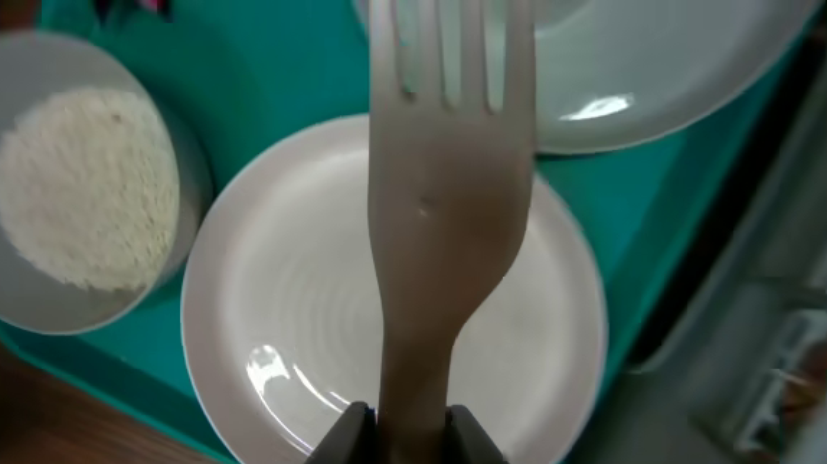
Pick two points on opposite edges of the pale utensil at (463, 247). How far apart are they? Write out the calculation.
Real span ≈ 2.9 cm
Edge pixels: (372, 247), (519, 247)
Span in pixels = 519 − 372 = 147 px
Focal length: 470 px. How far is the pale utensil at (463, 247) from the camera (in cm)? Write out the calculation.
Depth = focal length × real span ÷ span in pixels = 470 × 2.9 ÷ 147 = 9.3 cm
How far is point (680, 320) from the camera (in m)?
0.180
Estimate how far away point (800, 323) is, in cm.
13.3
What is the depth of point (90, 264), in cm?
21.9
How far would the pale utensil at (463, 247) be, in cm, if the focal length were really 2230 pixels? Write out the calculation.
Depth = focal length × real span ÷ span in pixels = 2230 × 2.9 ÷ 147 = 44.0 cm
